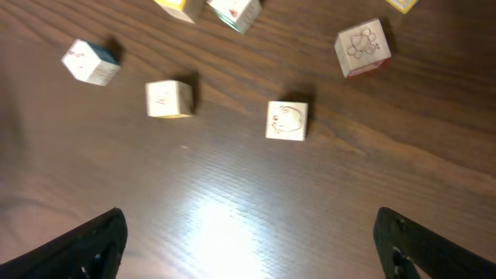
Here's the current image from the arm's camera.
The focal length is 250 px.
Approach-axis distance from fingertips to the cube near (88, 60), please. Approximately 18.1 cm
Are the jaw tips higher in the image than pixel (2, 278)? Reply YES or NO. YES
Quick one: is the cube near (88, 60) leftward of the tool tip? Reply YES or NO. YES
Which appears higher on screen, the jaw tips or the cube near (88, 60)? The cube near (88, 60)
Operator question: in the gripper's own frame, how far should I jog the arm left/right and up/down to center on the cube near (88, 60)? Left by 15.5 cm, then up by 3.9 cm
